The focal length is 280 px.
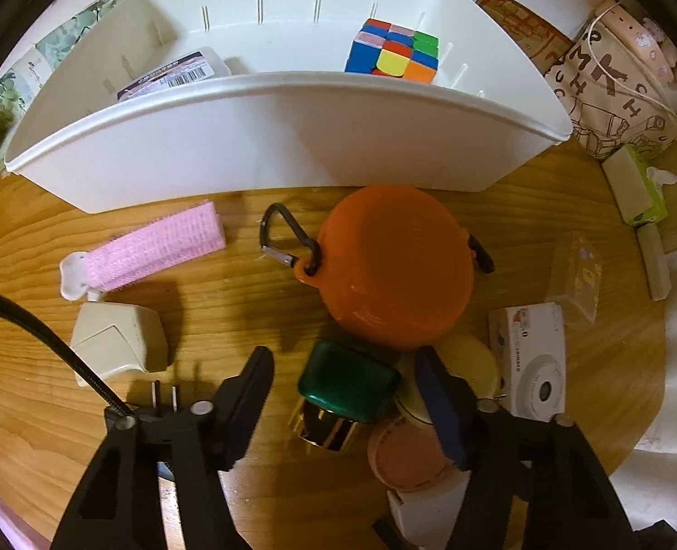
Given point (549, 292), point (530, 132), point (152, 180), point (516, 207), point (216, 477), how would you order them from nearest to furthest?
point (216, 477), point (530, 132), point (152, 180), point (549, 292), point (516, 207)

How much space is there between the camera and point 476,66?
0.501ft

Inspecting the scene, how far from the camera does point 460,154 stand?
0.119 meters

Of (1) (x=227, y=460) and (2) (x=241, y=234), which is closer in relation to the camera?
(1) (x=227, y=460)

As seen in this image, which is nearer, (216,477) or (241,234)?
(216,477)

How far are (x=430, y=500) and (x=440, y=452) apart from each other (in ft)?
0.091

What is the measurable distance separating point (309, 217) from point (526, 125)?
0.394 feet

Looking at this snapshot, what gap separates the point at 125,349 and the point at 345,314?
0.103m

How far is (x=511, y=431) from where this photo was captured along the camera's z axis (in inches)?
2.36

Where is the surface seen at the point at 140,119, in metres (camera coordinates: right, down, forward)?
(-0.072, -0.056, 0.070)

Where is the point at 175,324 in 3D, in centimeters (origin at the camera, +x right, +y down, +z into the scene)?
(-8.6, 2.6, 12.7)

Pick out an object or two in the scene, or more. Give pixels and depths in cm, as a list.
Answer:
- green bottle (348,380): 10.0 cm
- cube (393,50): 12.5 cm
- orange pouch (395,267): 10.2 cm
- white bin (296,125): 9.5 cm
- round wood table (259,312): 13.6 cm
- barcoded box (177,73): 12.7 cm

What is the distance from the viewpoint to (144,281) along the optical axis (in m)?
0.129

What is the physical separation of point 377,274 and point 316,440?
0.071 m

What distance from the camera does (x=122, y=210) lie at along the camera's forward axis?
13.6 cm

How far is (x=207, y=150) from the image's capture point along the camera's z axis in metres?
0.101

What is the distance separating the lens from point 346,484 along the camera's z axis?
119mm

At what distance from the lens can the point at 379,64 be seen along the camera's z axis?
13.4cm
